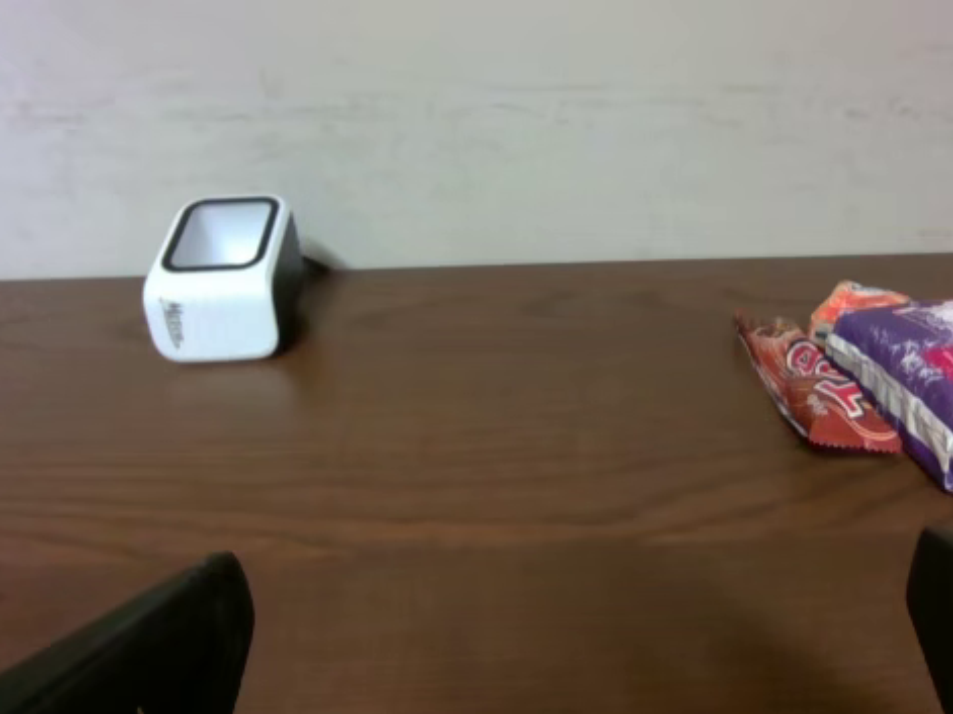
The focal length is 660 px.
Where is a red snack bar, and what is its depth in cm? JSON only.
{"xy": [822, 403], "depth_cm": 37.3}
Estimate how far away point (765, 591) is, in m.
0.296
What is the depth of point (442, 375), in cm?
45.9
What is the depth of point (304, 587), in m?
0.303
